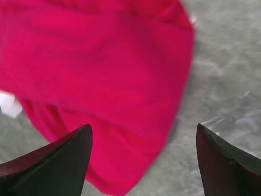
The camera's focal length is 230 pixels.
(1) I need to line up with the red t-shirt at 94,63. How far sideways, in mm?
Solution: For the red t-shirt at 94,63: 43 mm left.
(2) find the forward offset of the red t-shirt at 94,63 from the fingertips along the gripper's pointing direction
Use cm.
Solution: 6.6 cm forward.
